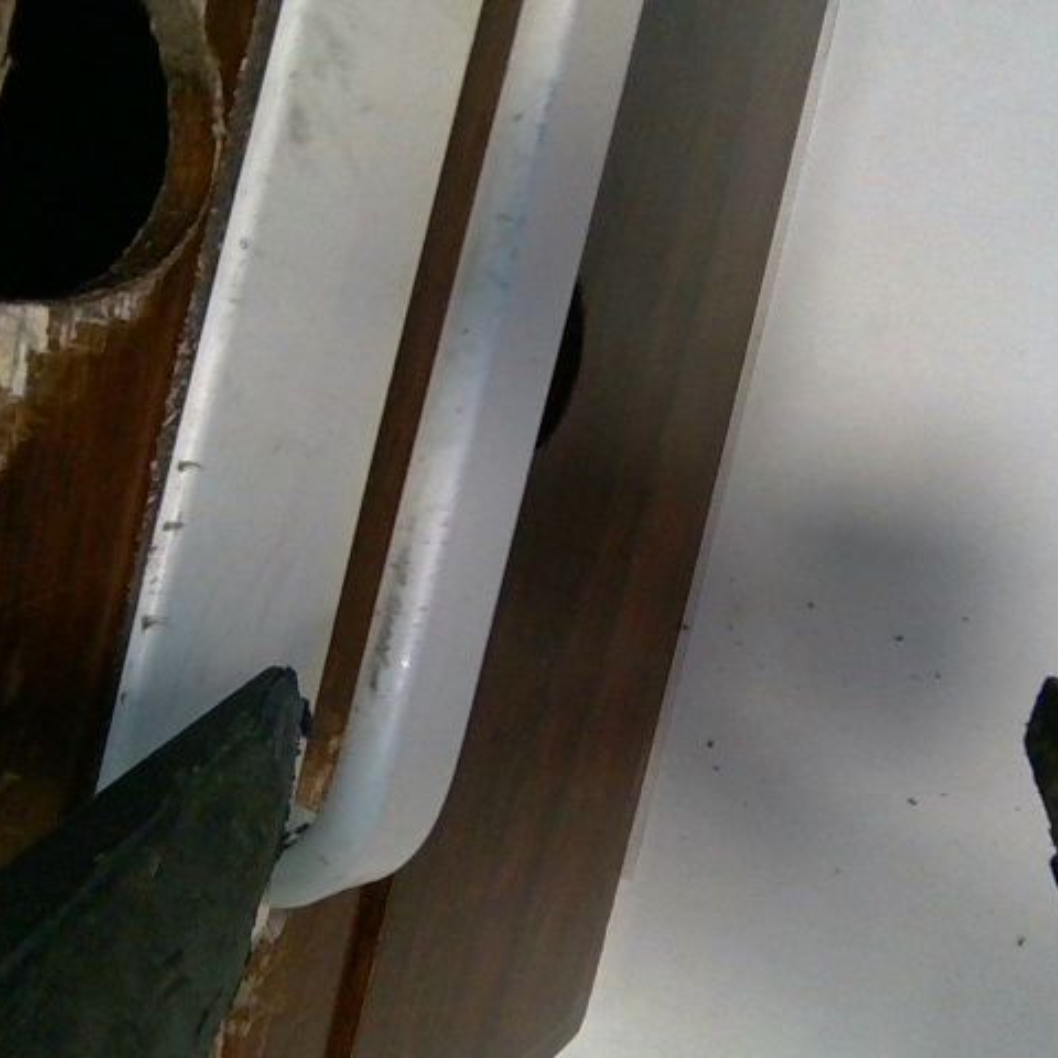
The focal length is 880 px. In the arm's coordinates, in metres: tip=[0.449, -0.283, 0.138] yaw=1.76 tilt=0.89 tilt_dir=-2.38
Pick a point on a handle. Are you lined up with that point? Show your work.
Handle: pixel (419, 508)
Spot straight below the gripper: (918, 710)
Offset right in the picture ≈ -0.015 m
Offset up in the picture ≈ 0.019 m
Picture right, in the arm's axes = (cos(yaw), sin(yaw)) = (cos(1.76), sin(1.76)) = (-0.188, 0.982)
Picture up, in the arm's axes = (-sin(yaw), cos(yaw)) = (-0.982, -0.188)
Move = offset right × picture right + offset up × picture up = -0.015 × (-0.188, 0.982) + 0.019 × (-0.982, -0.188) = (-0.016, -0.018) m
Goal = tip + move = (0.449, -0.283) + (-0.016, -0.018) = (0.433, -0.301) m
Distance to move = √((-0.016)² + (-0.018)²) = 0.024 m
Lined up (within 0.02 m)? 0.024 ≥ 0.02, so no
